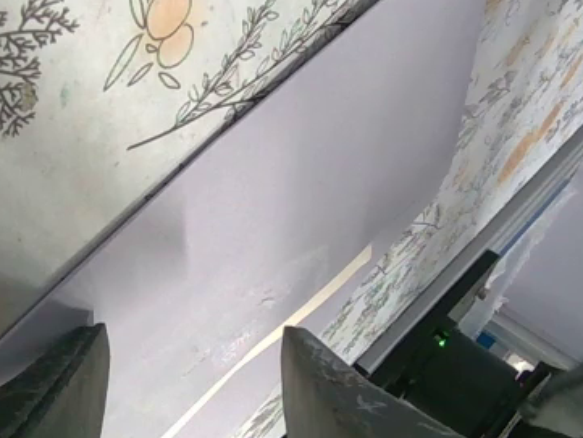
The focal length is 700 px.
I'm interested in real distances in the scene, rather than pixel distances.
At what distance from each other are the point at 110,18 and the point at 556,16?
0.266 meters

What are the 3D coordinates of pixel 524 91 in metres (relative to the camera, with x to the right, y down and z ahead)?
(0.110, -0.061, 0.354)

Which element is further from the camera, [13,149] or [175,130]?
[175,130]

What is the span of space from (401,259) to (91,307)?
0.737 feet

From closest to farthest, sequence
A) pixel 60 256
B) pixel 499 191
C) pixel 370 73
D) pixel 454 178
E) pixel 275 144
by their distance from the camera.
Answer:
pixel 60 256 < pixel 275 144 < pixel 370 73 < pixel 454 178 < pixel 499 191

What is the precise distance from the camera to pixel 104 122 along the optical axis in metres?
0.114

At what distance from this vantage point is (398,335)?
17.93 inches

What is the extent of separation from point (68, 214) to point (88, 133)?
16mm

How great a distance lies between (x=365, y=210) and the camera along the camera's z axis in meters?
0.253

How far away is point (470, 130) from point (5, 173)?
245 mm

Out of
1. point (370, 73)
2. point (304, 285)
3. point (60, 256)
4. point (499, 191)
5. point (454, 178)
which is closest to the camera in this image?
point (60, 256)

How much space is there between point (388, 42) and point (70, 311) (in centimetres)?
10.9

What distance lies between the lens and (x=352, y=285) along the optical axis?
29.5 cm

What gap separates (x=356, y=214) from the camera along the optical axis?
0.245 meters

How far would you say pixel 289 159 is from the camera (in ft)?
0.586

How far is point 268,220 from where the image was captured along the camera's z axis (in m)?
0.188

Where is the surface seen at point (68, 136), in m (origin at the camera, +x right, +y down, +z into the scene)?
(-0.036, -0.013, 0.109)

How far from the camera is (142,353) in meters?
0.171

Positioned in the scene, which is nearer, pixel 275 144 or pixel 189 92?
pixel 189 92

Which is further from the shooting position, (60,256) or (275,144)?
(275,144)

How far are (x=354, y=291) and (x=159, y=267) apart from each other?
0.165 m

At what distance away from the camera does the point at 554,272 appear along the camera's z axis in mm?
807

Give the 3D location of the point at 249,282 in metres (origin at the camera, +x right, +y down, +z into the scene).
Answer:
(-0.013, 0.018, 0.202)
